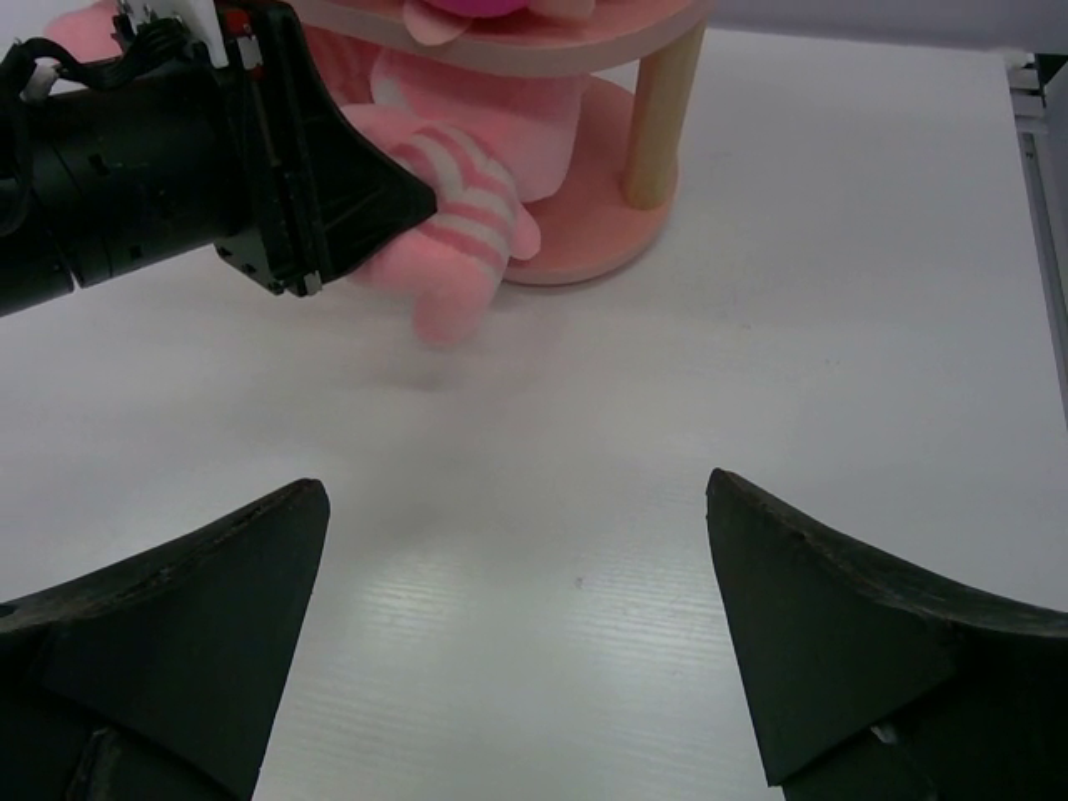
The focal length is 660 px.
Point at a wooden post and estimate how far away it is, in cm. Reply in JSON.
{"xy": [664, 79], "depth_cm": 34.2}
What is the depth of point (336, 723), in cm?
34.4
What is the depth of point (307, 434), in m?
0.407
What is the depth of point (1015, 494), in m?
0.386
